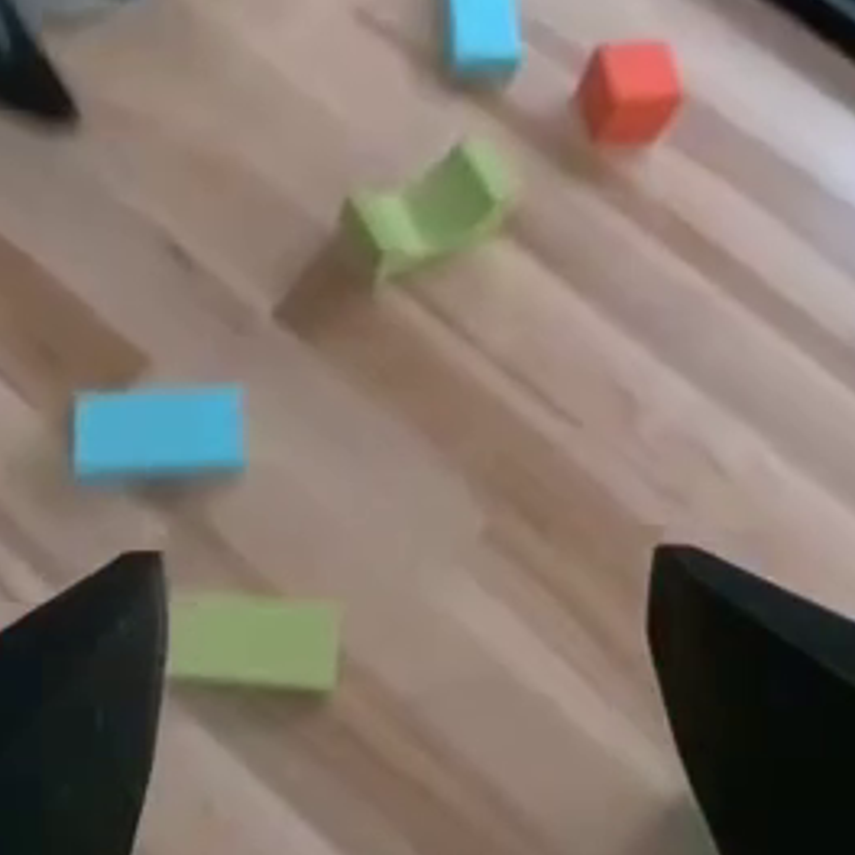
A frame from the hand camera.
**If this shot were printed on clear film and looked at from the front, would the green block @ (247, 639) appear on the left or right of the red-orange block @ (629, 95)?
A: left
B: right**
A

**Would light from a torch held at the red-orange block @ (629, 95) have to travel left or right across the picture to reach the green block @ (247, 639)?
A: left
B: right**
A

